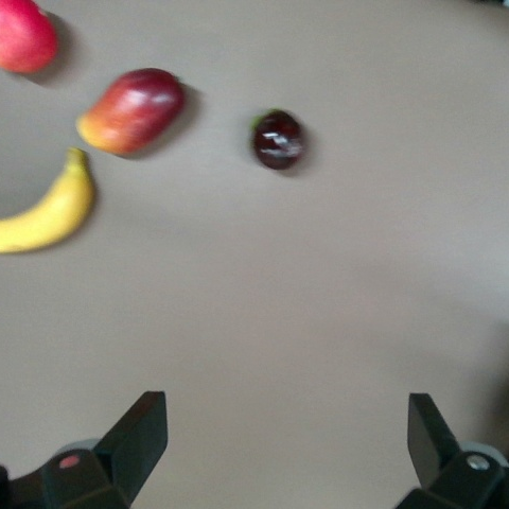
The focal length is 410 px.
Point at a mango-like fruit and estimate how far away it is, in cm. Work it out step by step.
Location: (143, 101)
Opposite edges: (97, 147), (171, 73)
Size in the image = sqrt((171 - 97)^2 + (147 - 73)^2) = 105 px
Actual size ≈ 11.2 cm
Distance = focal length * actual size / size in the image = 410 * 11.2 / 105 = 43.7 cm
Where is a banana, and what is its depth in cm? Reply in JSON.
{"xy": [30, 230], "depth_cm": 45.4}
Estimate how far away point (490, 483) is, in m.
0.10
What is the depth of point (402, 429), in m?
0.50
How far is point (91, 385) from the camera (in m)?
0.51
